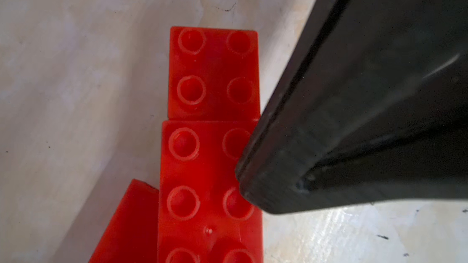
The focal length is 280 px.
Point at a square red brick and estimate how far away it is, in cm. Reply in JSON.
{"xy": [213, 72], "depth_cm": 9.8}
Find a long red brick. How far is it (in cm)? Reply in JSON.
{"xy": [206, 221], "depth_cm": 8.4}
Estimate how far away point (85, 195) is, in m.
0.140
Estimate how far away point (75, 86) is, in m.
0.151
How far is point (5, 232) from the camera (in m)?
0.134
